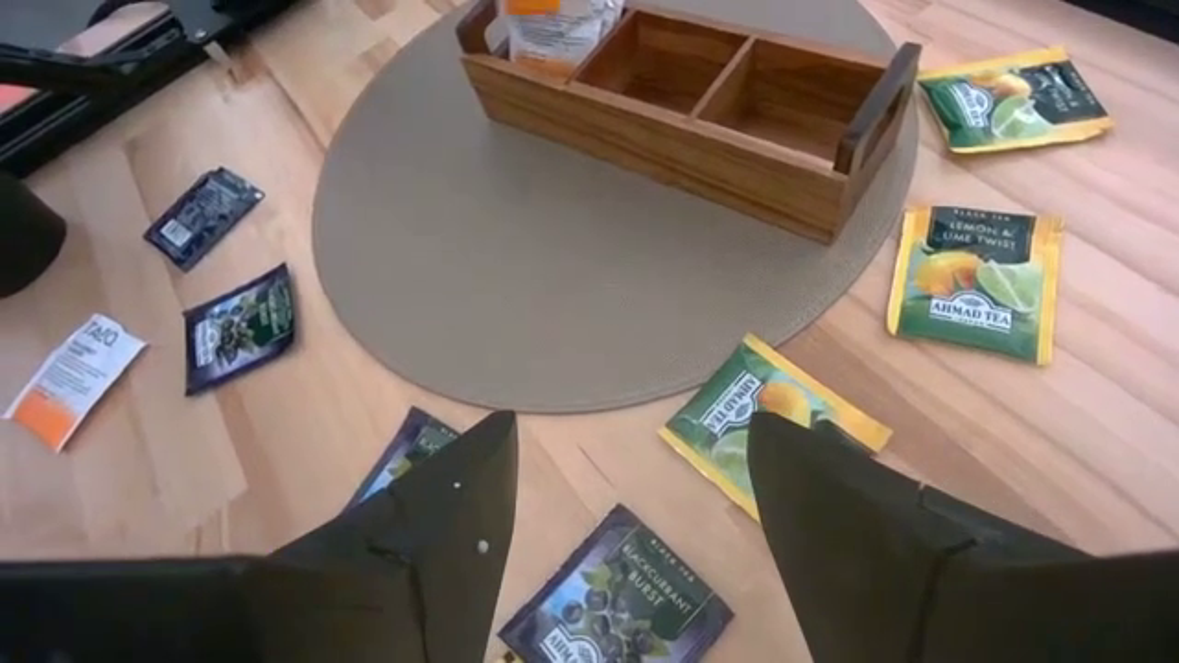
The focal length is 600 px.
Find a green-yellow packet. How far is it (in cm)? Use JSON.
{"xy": [977, 275], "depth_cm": 27.4}
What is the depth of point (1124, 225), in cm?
27.2
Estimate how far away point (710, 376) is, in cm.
28.4
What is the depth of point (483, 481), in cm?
7.9
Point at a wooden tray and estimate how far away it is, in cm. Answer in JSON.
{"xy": [750, 116], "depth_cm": 34.4}
